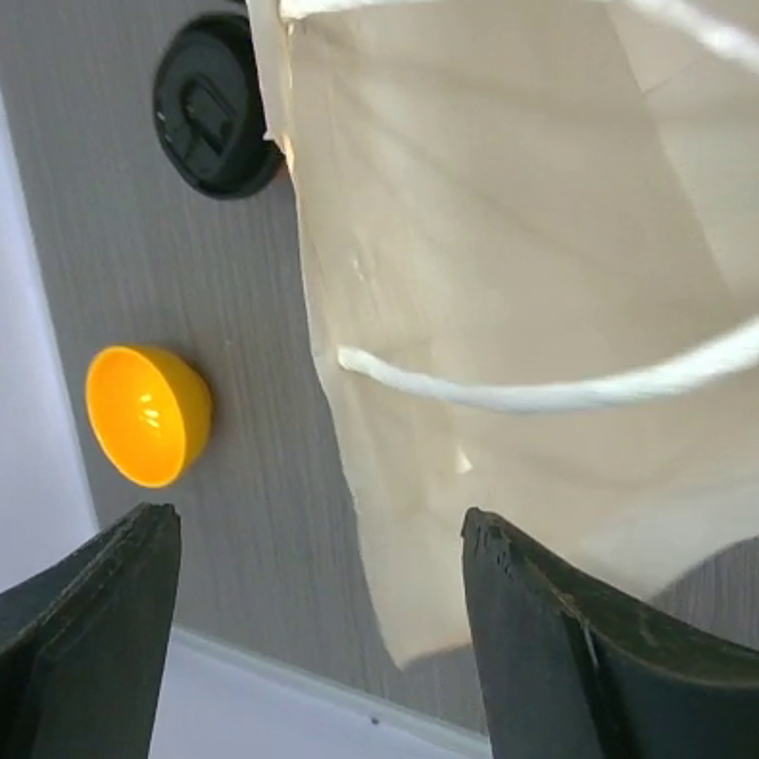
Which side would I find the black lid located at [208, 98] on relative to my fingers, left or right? left
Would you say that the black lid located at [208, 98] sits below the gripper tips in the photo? no
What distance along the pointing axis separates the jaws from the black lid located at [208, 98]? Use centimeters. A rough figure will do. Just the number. 28
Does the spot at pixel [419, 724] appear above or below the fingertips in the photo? below
